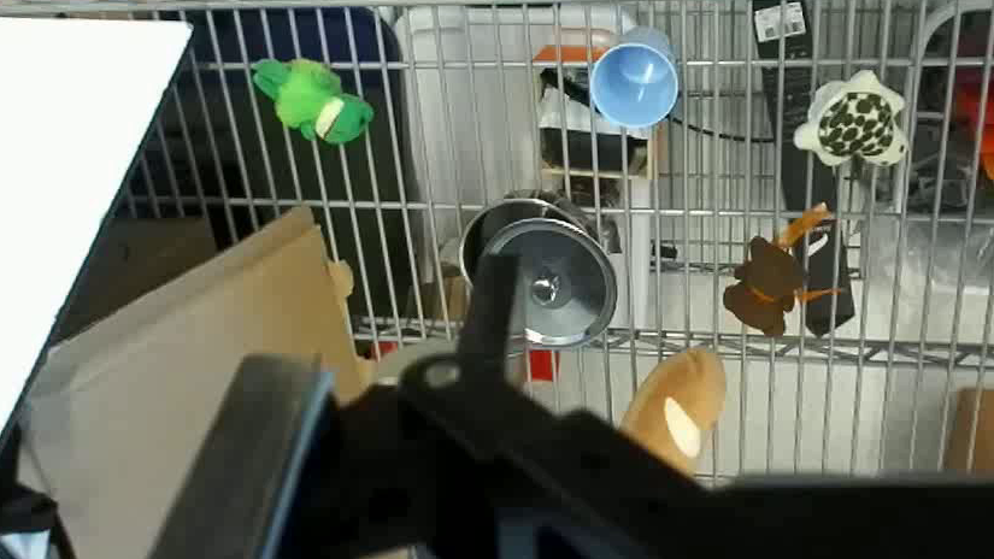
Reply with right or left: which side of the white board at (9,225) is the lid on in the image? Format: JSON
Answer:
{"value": "right"}
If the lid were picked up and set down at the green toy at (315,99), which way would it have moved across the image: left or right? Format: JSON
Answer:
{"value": "left"}
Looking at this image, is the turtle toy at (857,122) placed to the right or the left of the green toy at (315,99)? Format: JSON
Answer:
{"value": "right"}
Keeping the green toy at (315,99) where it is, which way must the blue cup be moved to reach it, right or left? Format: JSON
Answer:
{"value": "left"}
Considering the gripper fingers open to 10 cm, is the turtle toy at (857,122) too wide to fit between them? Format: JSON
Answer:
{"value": false}
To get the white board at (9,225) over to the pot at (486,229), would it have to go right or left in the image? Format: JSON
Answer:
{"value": "right"}
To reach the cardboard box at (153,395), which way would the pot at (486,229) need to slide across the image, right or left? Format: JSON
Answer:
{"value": "left"}
